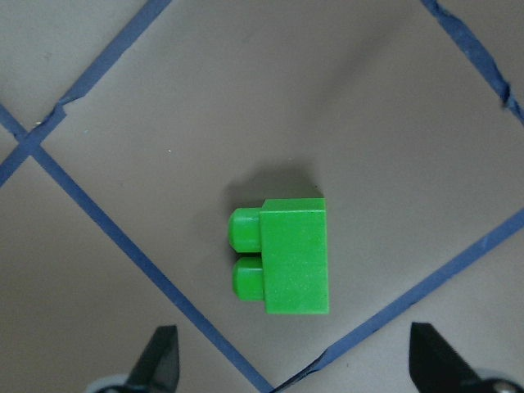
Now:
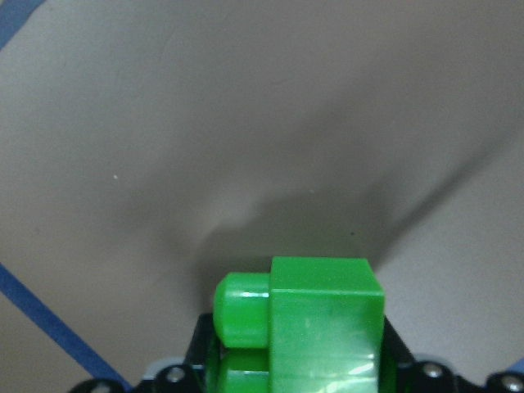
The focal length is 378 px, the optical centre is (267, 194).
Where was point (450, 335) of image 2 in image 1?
[381, 254]
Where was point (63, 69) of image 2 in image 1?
[139, 86]
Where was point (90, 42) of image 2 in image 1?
[155, 70]
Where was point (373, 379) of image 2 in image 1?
[319, 267]
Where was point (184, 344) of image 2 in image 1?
[210, 259]
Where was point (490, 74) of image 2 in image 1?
[396, 85]
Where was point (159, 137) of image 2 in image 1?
[195, 127]
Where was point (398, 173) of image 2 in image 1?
[342, 147]
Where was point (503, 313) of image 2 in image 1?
[415, 239]
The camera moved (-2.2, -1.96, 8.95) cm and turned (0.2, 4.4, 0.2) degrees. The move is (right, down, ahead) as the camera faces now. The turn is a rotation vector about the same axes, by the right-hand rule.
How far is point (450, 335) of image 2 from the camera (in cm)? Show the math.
Match in image 1: (381, 254)
Lens distortion: small
Corrected for the turn = (381, 254) rotated by (-0.2, -4.4, -0.2) degrees = (350, 254)
Shift in x = 350 - 450 = -100 px
Pixels from centre = 350 - 267 = 83 px
Depth = (focal length * move right - pixels from centre * move ahead) / shift = (378 * (-2.2) - 83 * 8.95) / (-100) = (-831.6 - 742.85) / (-100) = -1574.45 / (-100) = 15.7 cm
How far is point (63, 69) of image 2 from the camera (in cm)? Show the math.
Match in image 1: (139, 86)
Lens distortion: small
Corrected for the turn = (139, 86) rotated by (-0.2, -4.4, -0.2) degrees = (105, 85)
Shift in x = 105 - 63 = 42 px
Pixels from centre = 105 - 267 = -162 px
Depth = (focal length * move right - pixels from centre * move ahead) / shift = (378 * (-2.2) - (-162) * 8.95) / 42 = (-831.6 - (-1449.9)) / 42 = 618.3 / 42 = 14.7 cm
